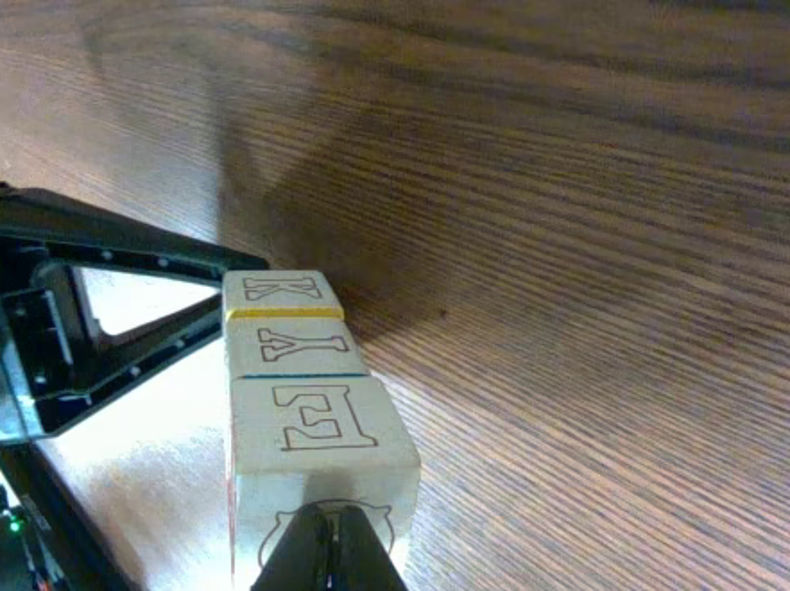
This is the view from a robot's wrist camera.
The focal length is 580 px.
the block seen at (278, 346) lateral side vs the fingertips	Left
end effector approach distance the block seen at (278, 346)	4.0 cm
